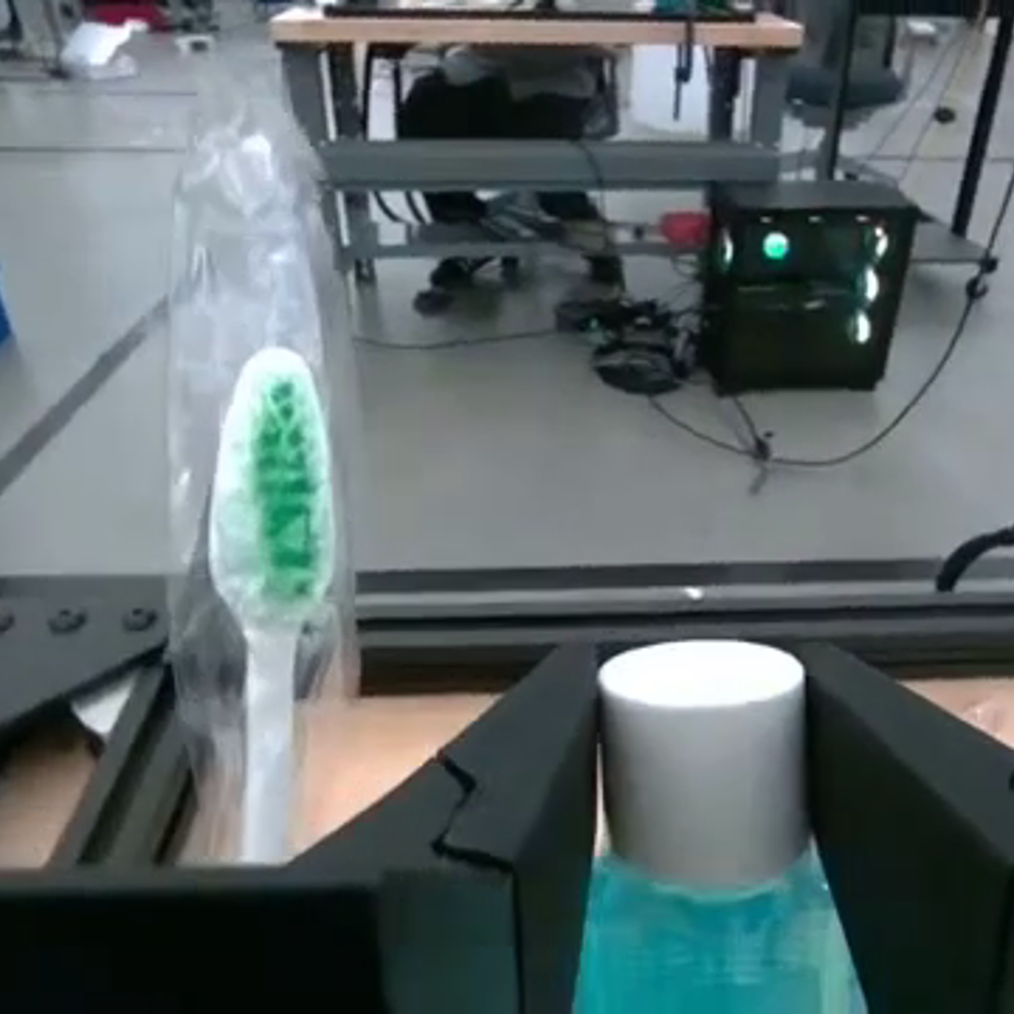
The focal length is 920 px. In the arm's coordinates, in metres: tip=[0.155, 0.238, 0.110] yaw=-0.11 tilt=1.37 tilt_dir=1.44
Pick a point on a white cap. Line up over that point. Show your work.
White cap: pixel (705, 806)
Going straight down, the gripper lands at: (694, 675)
Error right in the picture ≈ 0.000 m
Error up in the picture ≈ -0.020 m
Picture right, in the arm's axes = (cos(yaw), sin(yaw)) = (cos(-0.11), sin(-0.11)) = (0.994, -0.110)
Picture up, in the arm's axes = (-sin(yaw), cos(yaw)) = (0.110, 0.994)
Move = error right × picture right + error up × picture up = 0.000 × (0.994, -0.110) + (-0.020) × (0.110, 0.994) = (-0.002, -0.020) m
New position = tip + move = (0.155, 0.238) + (-0.002, -0.020) = (0.153, 0.218) m
Distance to move = √((-0.002)² + (-0.020)²) = 0.02010 m
Lined up already (within 0.02 m)? 0.02010 ≥ 0.02, so no
